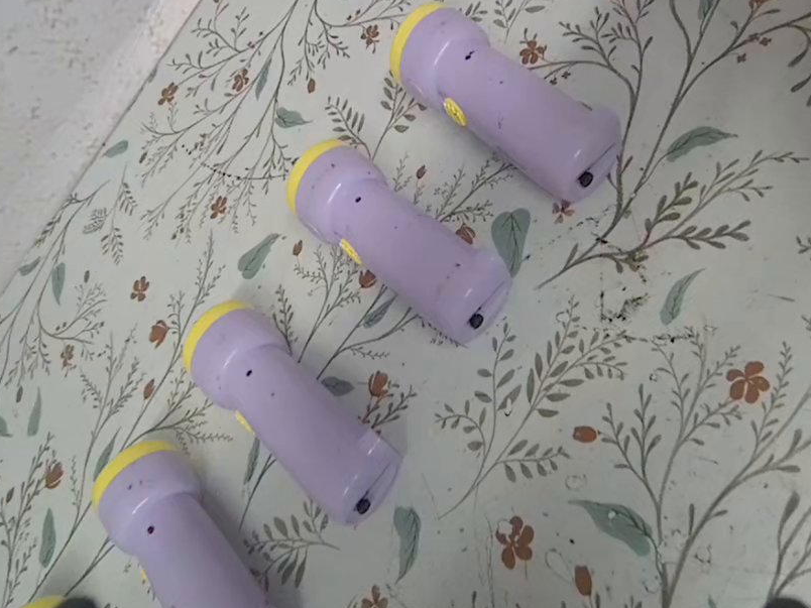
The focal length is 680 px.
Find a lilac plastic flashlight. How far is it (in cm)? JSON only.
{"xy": [544, 131], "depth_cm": 28.7}
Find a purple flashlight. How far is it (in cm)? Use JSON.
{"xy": [329, 450], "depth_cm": 29.0}
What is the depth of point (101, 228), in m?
0.497
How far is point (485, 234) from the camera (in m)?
0.325
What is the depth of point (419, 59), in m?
0.332
